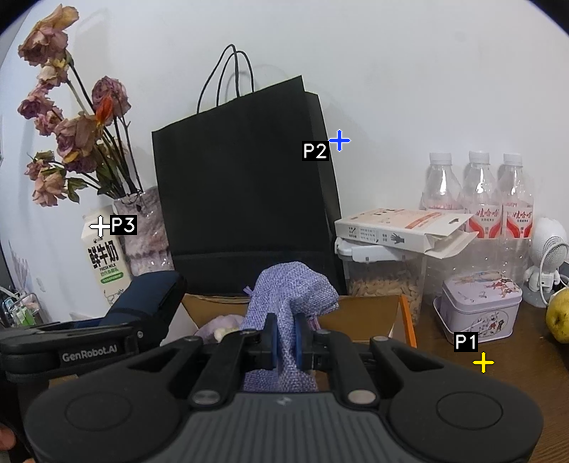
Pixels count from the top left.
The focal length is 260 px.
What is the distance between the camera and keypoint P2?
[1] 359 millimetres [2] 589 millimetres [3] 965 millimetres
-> 1
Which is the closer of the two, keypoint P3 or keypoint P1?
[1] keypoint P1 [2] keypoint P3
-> 1
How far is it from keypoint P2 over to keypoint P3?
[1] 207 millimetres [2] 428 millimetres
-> 2
